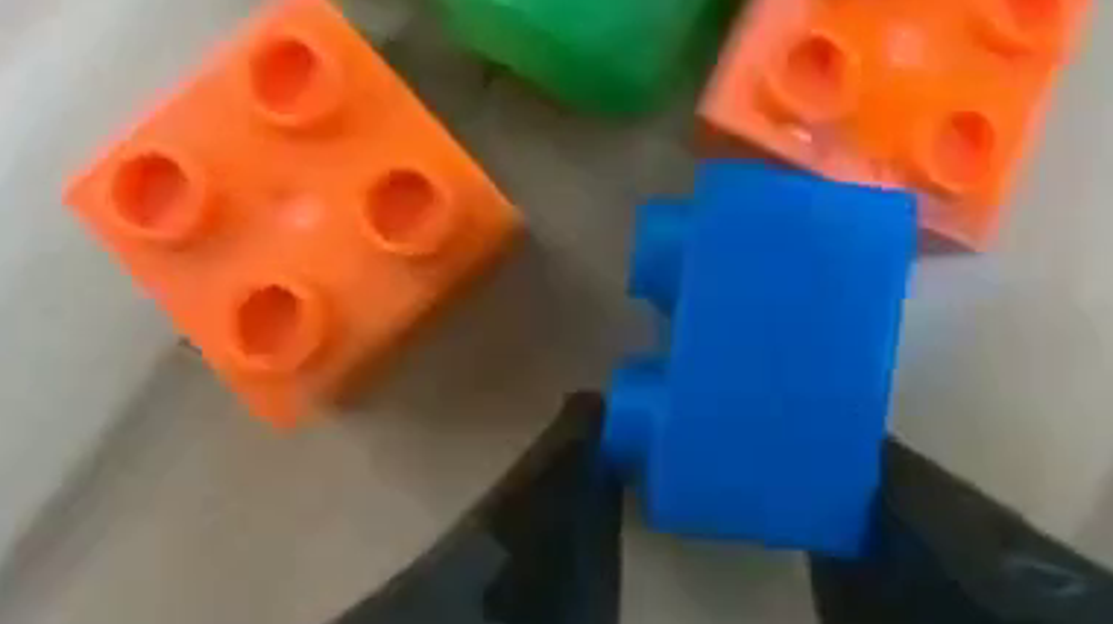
real length of the small blue brick (inches)? 1.2 inches
The small blue brick — how wide is it in reality (inches)? 0.7 inches
How far does the camera sit from the small blue brick (inches)? 3.0 inches
